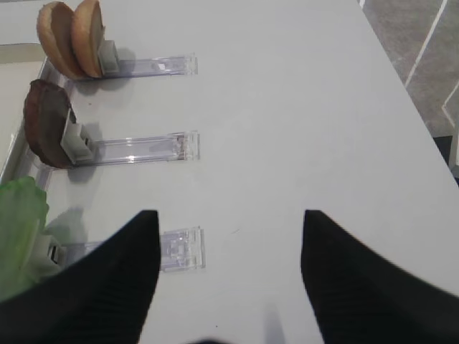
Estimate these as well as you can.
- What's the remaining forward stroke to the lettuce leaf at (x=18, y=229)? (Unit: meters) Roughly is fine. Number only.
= 0.11
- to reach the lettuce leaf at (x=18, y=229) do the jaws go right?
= No
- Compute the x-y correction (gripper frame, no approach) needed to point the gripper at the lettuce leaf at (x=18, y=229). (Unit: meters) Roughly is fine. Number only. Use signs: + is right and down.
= (-0.15, 0.07)
